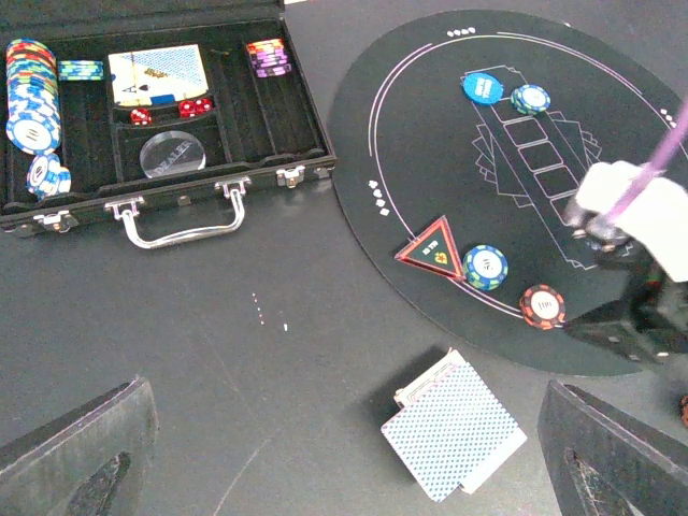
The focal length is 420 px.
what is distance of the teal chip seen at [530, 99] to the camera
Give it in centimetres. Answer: 49.7 cm
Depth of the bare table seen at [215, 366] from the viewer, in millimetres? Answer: 350 mm
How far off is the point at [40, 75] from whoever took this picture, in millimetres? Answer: 400 mm
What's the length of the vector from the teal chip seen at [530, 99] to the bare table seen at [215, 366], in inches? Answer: 17.9 in
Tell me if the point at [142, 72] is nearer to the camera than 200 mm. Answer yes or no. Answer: no
